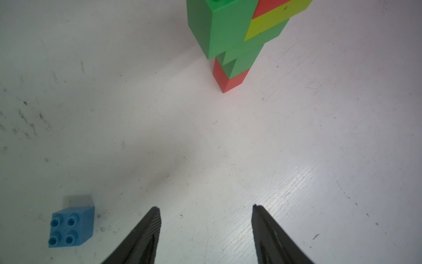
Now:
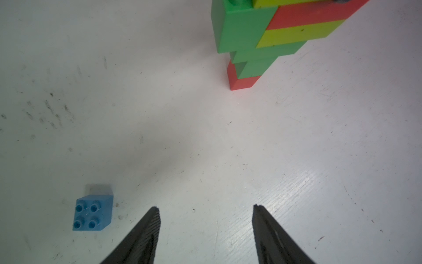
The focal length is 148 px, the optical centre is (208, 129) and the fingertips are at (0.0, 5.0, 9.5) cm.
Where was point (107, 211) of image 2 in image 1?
[87, 224]
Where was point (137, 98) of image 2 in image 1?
[117, 102]
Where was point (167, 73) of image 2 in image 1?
[149, 75]
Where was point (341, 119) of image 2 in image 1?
[330, 112]
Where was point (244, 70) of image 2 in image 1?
[233, 69]
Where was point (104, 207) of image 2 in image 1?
[83, 220]
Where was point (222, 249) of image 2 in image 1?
[213, 255]
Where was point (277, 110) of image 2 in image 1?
[264, 106]
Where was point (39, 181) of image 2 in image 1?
[12, 196]
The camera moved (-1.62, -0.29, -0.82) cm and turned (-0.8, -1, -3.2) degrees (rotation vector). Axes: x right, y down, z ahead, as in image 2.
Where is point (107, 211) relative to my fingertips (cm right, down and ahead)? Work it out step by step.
Match in image 1: (87, 224)
Lens distortion: small
Without the rotation = (87, 224) rotated by (0.8, 1, 3.2) degrees = (87, 213)
Shift in x = 87 − 107 = -20 px
Pixels from centre = 87 − 208 = -121 px
Depth = (focal length × move right − pixels from centre × move ahead) ÷ shift = (148 × (-1.62) − (-121) × (-0.82)) ÷ (-20) = (-239.76 − 99.22) ÷ (-20) = -338.98 ÷ (-20) = 16.9 cm
Right of the camera ≈ -11.6 cm
Down from the camera ≈ 8.8 cm
From the fingertips = (right, down, depth) − fingertips = (-11.6, 8.8, 16.9) − (0.0, 5.0, 9.5) = (-11.6, 3.8, 7.4) cm
Would closing now pinch that exact spot? no
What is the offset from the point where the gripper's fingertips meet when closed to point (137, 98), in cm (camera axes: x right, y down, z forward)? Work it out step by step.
Match in image 1: (117, 102)
Lens distortion: small
Without the rotation = (117, 102) rotated by (0.8, 1, 3.2) degrees = (122, 95)
Shift in x = 122 − 137 = -15 px
Pixels from centre = 122 − 208 = -86 px
Depth = (focal length × move right − pixels from centre × move ahead) ÷ shift = (148 × (-1.62) − (-86) × (-0.82)) ÷ (-15) = (-239.76 − 70.52) ÷ (-15) = -310.28 ÷ (-15) = 20.7 cm
Right of the camera ≈ -10.0 cm
Down from the camera ≈ -4.1 cm
From the fingertips = (right, down, depth) − fingertips = (-10.0, -4.1, 20.7) − (0.0, 5.0, 9.5) = (-10.0, -9.1, 11.2) cm
Would closing now pinch that exact spot? no
